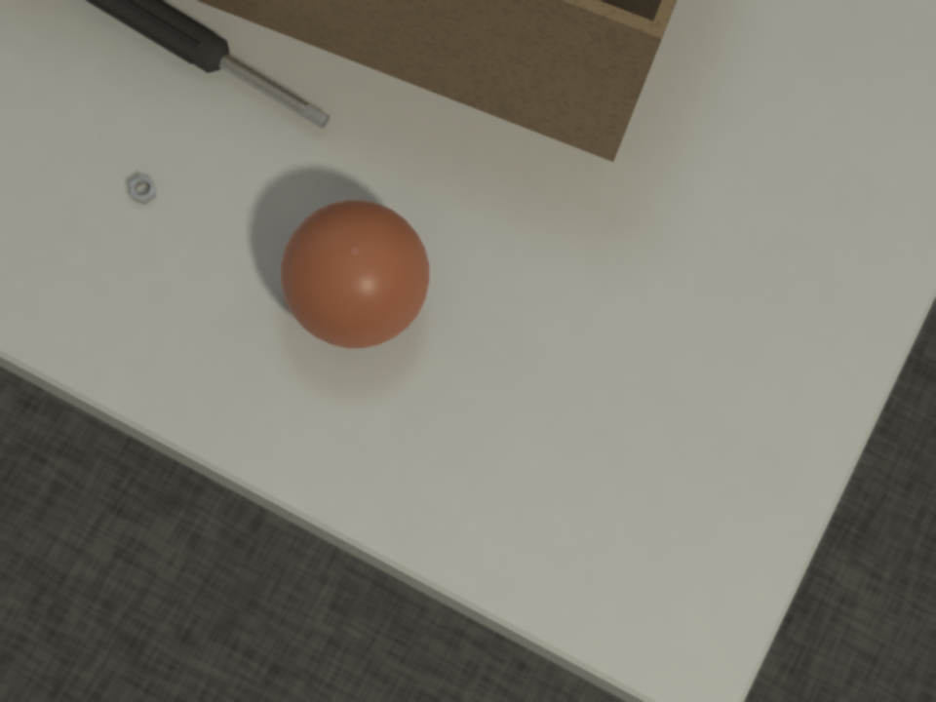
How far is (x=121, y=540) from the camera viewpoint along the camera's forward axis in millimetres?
1570

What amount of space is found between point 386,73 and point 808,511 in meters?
0.245

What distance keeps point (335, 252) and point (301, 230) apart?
0.021m

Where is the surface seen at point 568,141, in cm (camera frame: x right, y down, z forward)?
(4.1, -8.5, 72.7)

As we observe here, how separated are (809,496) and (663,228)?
4.81 inches

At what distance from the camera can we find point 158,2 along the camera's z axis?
0.718 m

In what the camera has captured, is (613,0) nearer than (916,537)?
Yes

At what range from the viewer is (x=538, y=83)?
0.685 m

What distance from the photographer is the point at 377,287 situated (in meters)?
0.654

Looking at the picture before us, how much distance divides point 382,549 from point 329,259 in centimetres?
11.5

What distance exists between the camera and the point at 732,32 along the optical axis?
747mm

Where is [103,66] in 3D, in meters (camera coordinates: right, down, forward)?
(-0.148, -0.116, 0.726)

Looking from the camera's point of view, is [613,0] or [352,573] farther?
[352,573]

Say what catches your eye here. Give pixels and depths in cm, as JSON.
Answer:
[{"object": "nut", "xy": [139, 182], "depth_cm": 71.1}]

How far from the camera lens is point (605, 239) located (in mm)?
720

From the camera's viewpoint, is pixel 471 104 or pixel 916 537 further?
pixel 916 537

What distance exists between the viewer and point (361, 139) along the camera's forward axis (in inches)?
28.53

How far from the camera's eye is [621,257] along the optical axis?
2.358 feet
